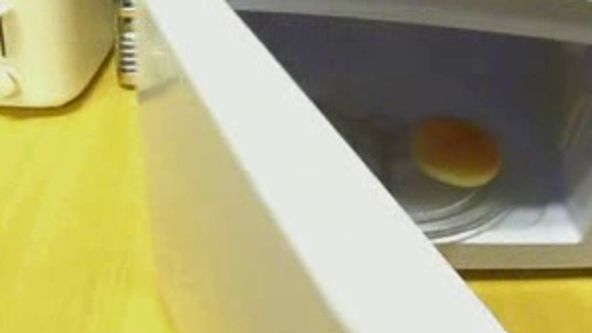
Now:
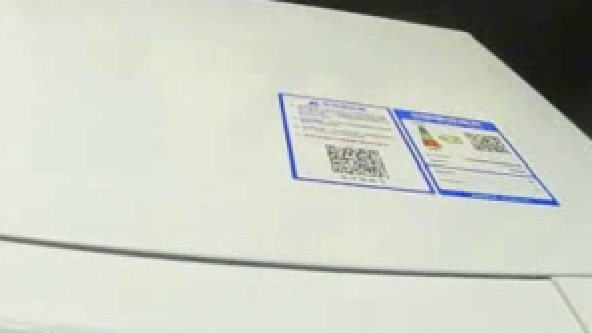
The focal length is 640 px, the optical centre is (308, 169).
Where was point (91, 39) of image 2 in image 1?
out of view
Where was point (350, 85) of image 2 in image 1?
out of view
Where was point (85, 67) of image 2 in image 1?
out of view
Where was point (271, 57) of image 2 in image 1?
out of view
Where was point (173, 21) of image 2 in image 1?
out of view
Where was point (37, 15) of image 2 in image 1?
out of view
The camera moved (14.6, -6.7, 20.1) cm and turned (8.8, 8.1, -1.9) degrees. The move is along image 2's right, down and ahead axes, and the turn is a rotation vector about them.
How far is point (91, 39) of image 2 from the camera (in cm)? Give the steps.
In image 1: out of view, so can't triangulate
Depth by eye: about 22.7 cm
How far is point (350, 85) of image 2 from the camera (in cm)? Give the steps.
In image 1: out of view, so can't triangulate
Depth by eye: about 23.4 cm
